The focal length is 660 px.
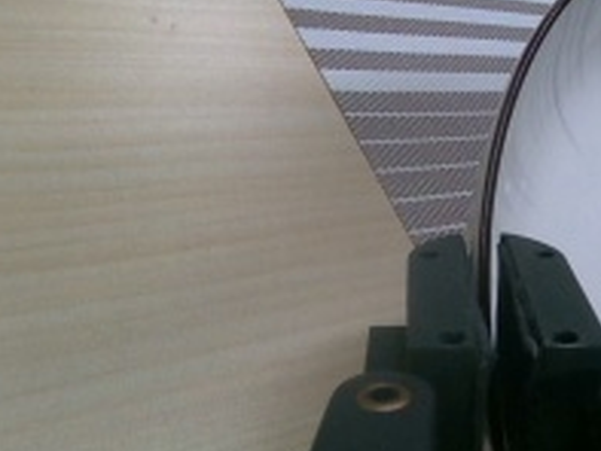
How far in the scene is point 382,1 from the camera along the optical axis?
286 millimetres

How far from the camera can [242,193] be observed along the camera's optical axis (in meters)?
0.20

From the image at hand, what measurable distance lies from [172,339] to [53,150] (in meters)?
0.06

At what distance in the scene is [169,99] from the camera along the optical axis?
21.1 cm

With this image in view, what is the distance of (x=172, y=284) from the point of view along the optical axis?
171 millimetres

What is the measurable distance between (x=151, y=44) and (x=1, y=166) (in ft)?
0.22

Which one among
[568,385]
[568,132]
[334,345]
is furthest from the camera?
[334,345]

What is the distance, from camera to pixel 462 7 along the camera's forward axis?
1.002 ft

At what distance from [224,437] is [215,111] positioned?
104 millimetres

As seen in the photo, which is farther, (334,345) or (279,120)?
(279,120)

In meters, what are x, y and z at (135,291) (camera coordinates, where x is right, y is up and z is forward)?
(-0.038, -0.016, 0.167)

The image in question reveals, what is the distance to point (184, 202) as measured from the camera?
0.19m

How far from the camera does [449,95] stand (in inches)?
10.17

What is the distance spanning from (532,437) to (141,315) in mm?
110

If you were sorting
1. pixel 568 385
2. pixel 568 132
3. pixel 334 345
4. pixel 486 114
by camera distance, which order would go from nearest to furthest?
pixel 568 385, pixel 568 132, pixel 334 345, pixel 486 114

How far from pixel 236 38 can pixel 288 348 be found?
0.395 ft

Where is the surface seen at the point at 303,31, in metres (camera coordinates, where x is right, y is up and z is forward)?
(0.002, 0.072, 0.253)

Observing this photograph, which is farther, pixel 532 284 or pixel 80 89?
pixel 80 89

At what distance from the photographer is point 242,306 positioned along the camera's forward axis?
0.565 ft

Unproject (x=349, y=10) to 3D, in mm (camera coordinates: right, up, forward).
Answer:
(21, 87, 272)

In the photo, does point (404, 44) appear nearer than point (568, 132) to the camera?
No

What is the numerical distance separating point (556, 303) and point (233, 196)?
4.97 inches

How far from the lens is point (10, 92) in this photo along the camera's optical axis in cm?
19.4
